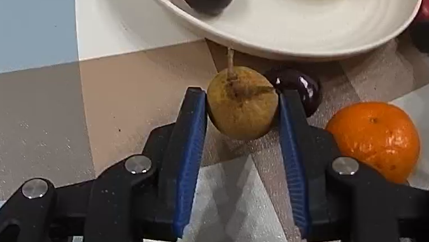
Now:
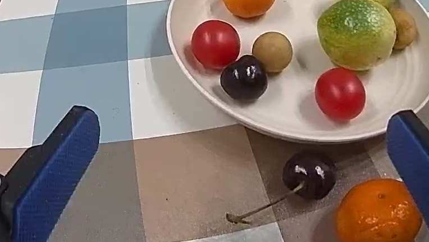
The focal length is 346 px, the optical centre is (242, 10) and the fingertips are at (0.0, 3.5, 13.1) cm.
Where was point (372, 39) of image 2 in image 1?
out of view
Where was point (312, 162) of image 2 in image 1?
[296, 73]
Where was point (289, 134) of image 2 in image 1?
[262, 47]
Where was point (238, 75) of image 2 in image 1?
out of view
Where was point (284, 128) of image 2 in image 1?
[256, 41]
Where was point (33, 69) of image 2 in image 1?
out of view
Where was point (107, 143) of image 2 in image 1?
[47, 66]
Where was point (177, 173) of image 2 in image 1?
[130, 98]
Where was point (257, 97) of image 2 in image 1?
[222, 9]
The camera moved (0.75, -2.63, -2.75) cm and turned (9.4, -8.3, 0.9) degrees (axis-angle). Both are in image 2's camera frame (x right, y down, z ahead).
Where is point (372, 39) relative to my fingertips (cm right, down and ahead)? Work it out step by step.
In image 1: out of view, so can't triangulate
Estimated depth ≈ 23.0 cm
Right of the camera ≈ 9.2 cm
Down from the camera ≈ 2.0 cm
Offset = (right, down, depth) - fingertips = (9.2, 2.0, 23.0) - (0.0, 3.5, 13.1) = (9.2, -1.5, 9.9) cm
Between the fingers? no
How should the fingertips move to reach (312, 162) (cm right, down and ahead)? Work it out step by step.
In image 1: (296, 73)
Lens distortion: too large to triangulate
Estimated depth ≈ 18.2 cm
Right of the camera ≈ 4.0 cm
Down from the camera ≈ 8.7 cm
Offset = (right, down, depth) - fingertips = (4.0, 8.7, 18.2) - (0.0, 3.5, 13.1) = (4.0, 5.2, 5.1) cm
Between the fingers? no
